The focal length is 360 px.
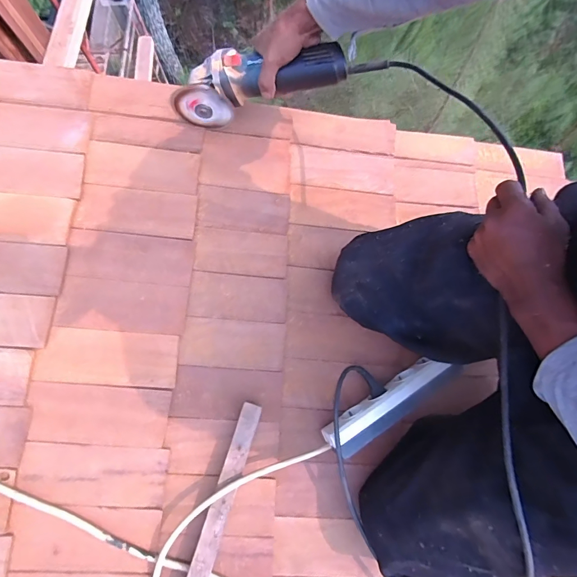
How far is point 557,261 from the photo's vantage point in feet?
1.182

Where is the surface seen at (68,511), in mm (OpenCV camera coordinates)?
(-303, 306, 499)

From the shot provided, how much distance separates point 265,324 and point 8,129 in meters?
0.528

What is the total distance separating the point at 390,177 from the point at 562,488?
52.7 centimetres

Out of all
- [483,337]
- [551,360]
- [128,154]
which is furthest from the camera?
[128,154]

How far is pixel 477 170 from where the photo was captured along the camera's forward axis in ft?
2.324

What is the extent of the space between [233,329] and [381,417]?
26.5 centimetres

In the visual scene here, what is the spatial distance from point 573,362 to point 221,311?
1.497ft

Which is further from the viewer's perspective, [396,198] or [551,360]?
[396,198]

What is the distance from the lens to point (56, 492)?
0.501 meters

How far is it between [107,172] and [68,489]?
1.600ft

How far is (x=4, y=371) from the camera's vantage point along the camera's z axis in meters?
0.517

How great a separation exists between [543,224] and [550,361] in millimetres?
136

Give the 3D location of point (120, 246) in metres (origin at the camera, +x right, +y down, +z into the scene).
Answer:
(-0.274, -0.068, 0.589)

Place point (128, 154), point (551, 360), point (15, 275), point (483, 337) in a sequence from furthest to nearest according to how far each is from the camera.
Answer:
point (128, 154) → point (15, 275) → point (483, 337) → point (551, 360)

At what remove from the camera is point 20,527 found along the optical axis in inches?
19.01

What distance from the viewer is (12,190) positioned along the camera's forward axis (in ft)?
1.880

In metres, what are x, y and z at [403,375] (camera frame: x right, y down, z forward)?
(0.184, 0.140, 0.581)

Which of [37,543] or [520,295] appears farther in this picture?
[37,543]

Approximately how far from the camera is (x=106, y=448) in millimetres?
522

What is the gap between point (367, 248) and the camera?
530mm

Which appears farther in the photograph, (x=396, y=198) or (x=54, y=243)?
(x=396, y=198)

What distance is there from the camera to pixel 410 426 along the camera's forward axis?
597 mm
